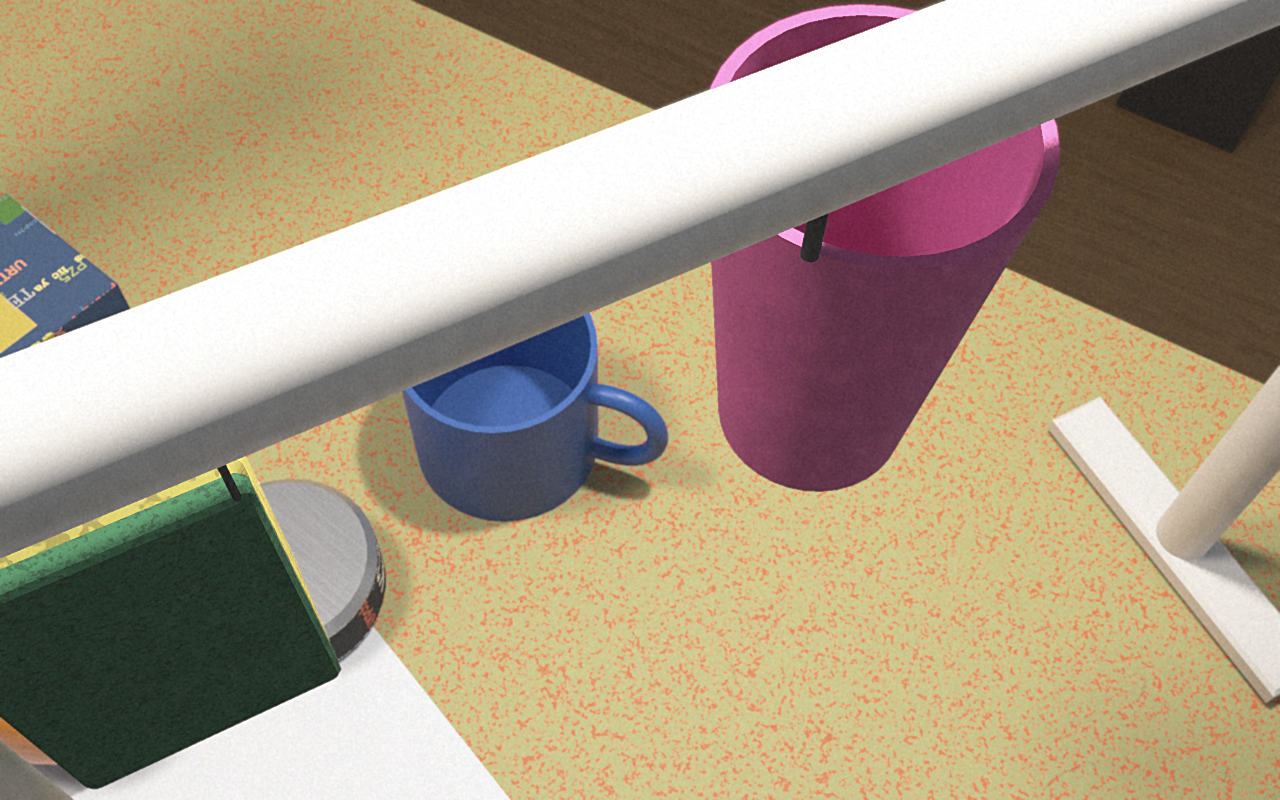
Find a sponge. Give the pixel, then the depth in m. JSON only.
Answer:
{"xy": [156, 628], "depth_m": 0.237}

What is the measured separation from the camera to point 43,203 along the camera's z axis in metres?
0.735

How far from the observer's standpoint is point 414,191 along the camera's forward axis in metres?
0.745

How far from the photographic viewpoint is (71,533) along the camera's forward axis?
0.705 ft

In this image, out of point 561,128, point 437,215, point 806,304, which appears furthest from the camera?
point 561,128

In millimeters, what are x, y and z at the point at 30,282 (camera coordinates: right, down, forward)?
(-253, -49, 556)

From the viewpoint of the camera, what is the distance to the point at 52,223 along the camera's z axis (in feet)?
2.388

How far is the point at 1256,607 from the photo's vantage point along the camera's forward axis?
611mm

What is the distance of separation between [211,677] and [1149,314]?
1.738m

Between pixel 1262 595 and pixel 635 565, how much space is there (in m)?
0.288

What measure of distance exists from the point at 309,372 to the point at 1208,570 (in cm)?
54.1

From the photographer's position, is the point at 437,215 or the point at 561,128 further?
the point at 561,128

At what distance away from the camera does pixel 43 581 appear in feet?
0.689

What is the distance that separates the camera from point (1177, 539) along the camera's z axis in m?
0.613

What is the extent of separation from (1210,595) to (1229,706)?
5.0 centimetres

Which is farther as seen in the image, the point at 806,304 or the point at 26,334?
the point at 26,334

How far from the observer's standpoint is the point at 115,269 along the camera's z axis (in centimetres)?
71.3

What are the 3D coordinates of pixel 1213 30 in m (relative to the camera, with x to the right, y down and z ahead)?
(0.098, -0.063, 0.229)
